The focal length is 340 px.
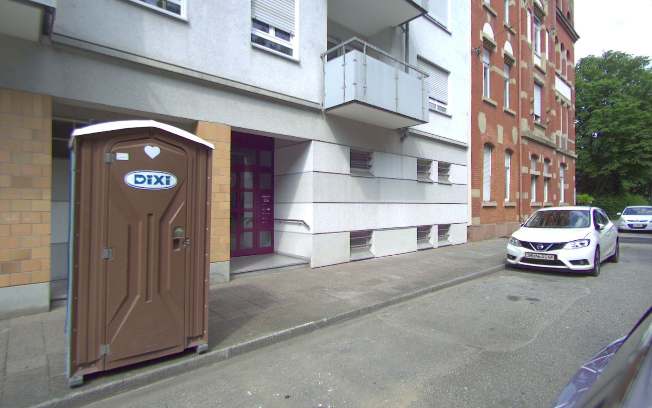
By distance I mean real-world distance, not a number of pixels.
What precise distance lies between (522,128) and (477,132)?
487cm

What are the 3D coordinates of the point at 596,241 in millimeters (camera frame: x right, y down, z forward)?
(5911, 848, 7241)

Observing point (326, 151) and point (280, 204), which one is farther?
point (280, 204)

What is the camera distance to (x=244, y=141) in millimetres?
8191

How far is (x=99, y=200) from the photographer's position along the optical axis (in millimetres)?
2858

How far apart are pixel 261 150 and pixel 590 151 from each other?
38.8 meters

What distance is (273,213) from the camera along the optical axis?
28.6 ft

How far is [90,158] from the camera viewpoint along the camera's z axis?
9.20 ft

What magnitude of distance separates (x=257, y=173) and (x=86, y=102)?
13.3ft

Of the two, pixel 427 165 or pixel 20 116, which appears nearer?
pixel 20 116

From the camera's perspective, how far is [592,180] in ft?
127

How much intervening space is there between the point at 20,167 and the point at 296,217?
16.5 ft

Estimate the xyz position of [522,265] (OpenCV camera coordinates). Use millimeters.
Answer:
(4743, 1473, 7947)

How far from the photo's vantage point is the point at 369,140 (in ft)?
29.1

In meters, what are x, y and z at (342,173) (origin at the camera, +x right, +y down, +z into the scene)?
(0.50, -0.63, 8.20)

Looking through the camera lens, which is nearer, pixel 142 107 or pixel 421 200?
pixel 142 107

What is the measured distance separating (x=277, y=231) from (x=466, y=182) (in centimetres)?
770

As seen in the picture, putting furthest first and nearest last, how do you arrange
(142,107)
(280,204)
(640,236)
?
(640,236) → (280,204) → (142,107)

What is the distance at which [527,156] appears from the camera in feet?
53.2

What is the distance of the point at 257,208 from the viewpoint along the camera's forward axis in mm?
8458

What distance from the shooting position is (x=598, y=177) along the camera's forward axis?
3631 cm

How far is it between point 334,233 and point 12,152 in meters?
5.81

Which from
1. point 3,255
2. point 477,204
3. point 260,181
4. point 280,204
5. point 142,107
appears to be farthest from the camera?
point 477,204
